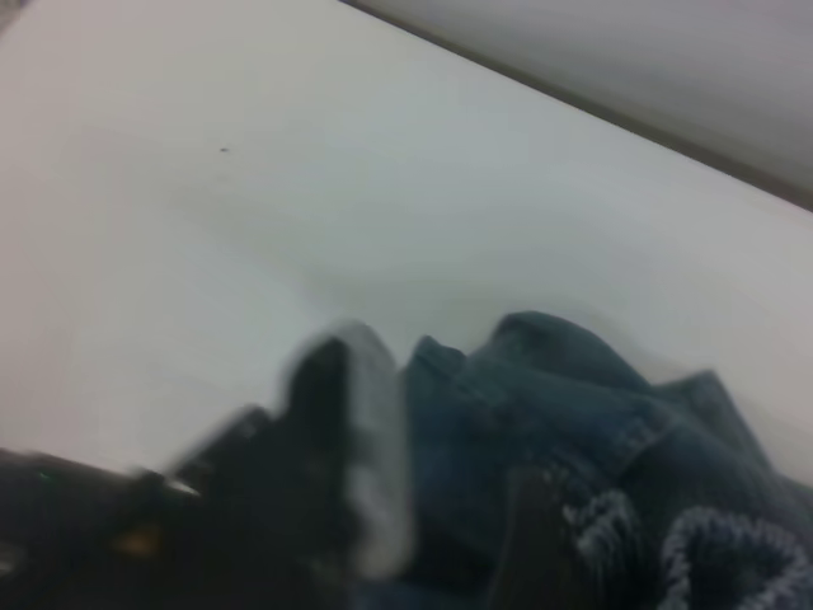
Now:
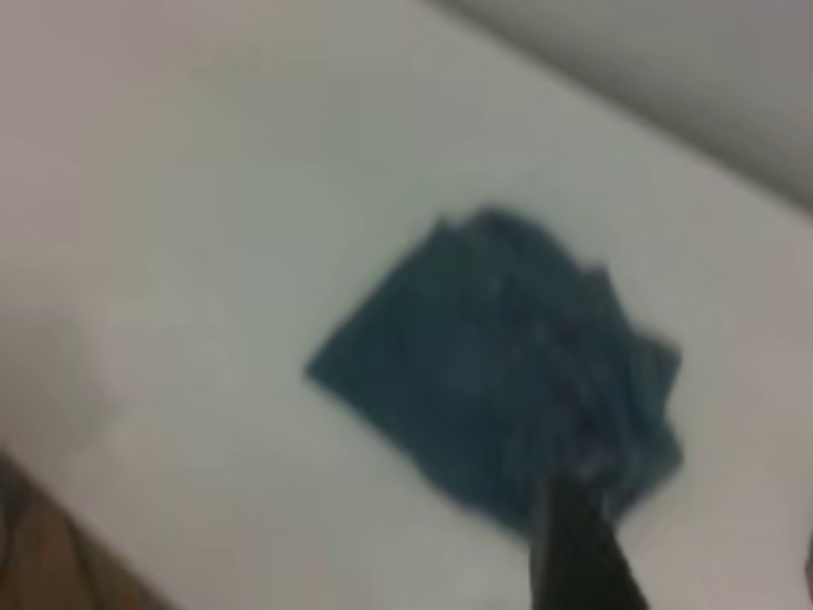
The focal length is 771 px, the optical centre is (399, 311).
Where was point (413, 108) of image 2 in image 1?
[401, 213]
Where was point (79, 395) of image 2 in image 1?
out of view
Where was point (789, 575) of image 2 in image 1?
out of view
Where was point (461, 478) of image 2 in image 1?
out of view
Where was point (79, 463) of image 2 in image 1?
out of view
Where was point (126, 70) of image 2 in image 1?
[92, 210]
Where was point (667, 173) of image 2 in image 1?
[770, 270]
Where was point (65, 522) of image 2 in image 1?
out of view
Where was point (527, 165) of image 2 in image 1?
[552, 279]
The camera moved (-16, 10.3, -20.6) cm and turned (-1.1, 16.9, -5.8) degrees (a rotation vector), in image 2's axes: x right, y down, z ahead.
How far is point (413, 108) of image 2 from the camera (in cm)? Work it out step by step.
Match in image 1: (401, 213)
Lens distortion: small
Without the rotation = (401, 213) rotated by (1.1, -16.9, 5.8) degrees = (178, 182)
Parallax in x = 178 - 413 = -235 px
Pixels from centre = 178 - 399 = -221 px
Depth = (focal length · move right - pixels from centre · move ahead) / parallax = (771 · (-16) - (-221) · (-20.6)) / (-235) = (-12336 - 4552.6) / (-235) = -16888.6 / (-235) = 71.9 cm
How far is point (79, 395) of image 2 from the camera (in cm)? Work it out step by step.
Match in image 1: out of view, so can't triangulate
Estimated depth ≈ 63.2 cm
